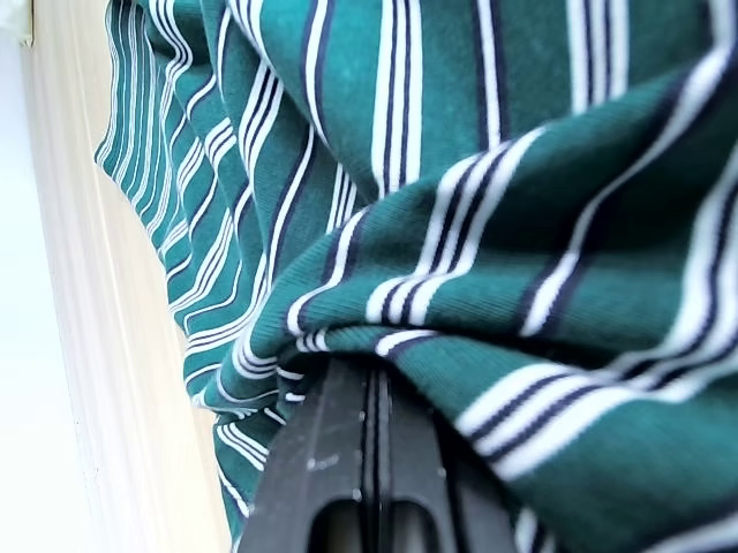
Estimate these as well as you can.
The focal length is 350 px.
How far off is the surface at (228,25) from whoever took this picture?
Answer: roughly 0.100 metres
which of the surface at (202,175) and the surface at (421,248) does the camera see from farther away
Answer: the surface at (202,175)
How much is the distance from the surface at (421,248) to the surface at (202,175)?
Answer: roughly 0.124 metres
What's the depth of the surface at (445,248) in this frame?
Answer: roughly 0.065 metres
